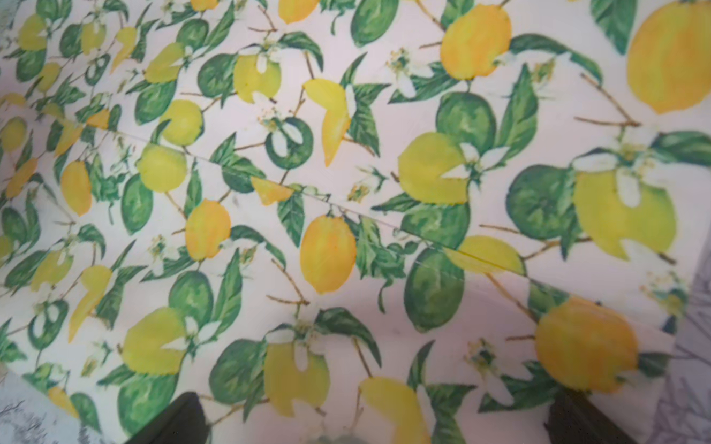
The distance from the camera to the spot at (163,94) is 0.18m.
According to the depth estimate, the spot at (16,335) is 0.19m from the camera.
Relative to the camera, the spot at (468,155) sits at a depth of 0.12m.
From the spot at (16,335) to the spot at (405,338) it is 0.20m.
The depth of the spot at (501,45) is 0.12m.
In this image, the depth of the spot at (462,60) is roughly 0.12m.
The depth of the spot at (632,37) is 0.10m.
